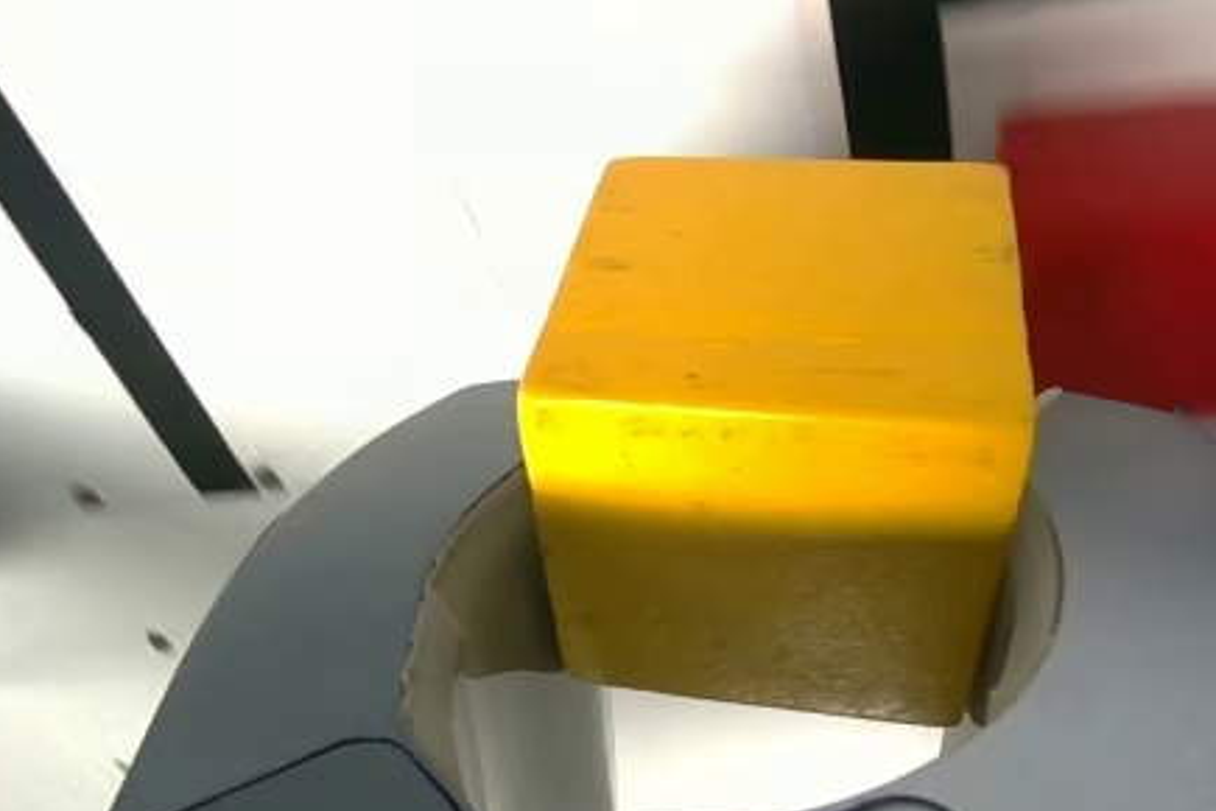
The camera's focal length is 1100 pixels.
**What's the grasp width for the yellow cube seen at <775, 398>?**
About 4.0 cm

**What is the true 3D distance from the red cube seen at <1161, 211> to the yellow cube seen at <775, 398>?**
About 10.5 cm

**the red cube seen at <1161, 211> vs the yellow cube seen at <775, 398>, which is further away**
The red cube

